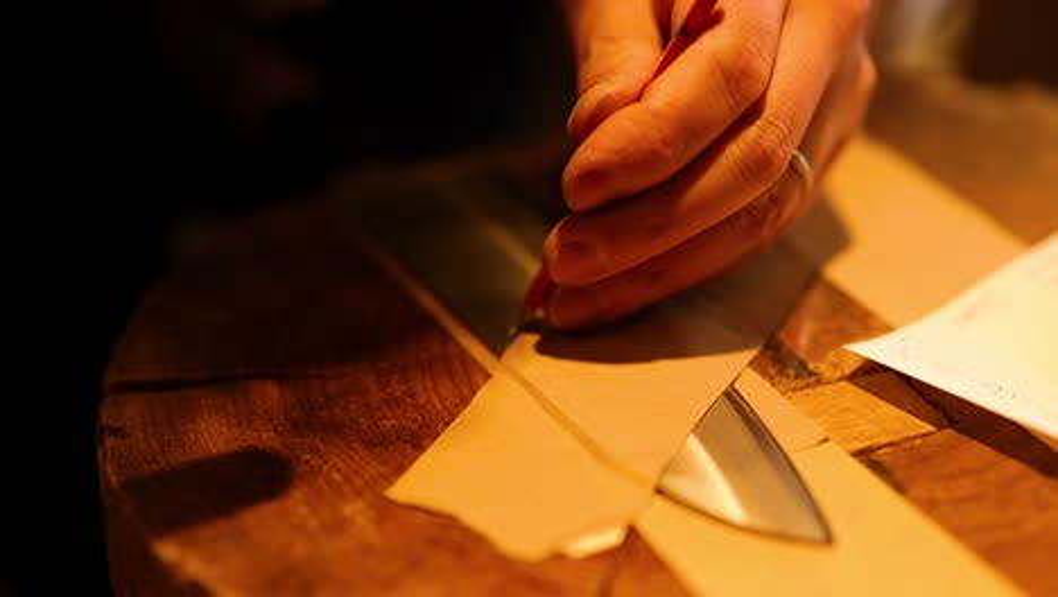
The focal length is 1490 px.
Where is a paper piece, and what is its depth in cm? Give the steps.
Location: (595, 414)
Edges: (451, 514), (808, 270)
Size in the image = √((808 − 451)² + (514 − 270)²) = 432 px
True size ≈ 11.9 cm
Depth = focal length × true size ÷ size in the image = 1490 × 11.9 ÷ 432 = 41.0 cm
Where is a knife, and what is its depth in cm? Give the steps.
Location: (487, 299)
Edges: (383, 177), (826, 539)
Size in the image = √((826 − 383)² + (539 − 177)²) = 572 px
True size ≈ 18.6 cm
Depth = focal length × true size ÷ size in the image = 1490 × 18.6 ÷ 572 = 48.5 cm
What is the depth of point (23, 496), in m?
0.614
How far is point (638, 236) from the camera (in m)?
0.426
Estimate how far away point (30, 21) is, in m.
0.616
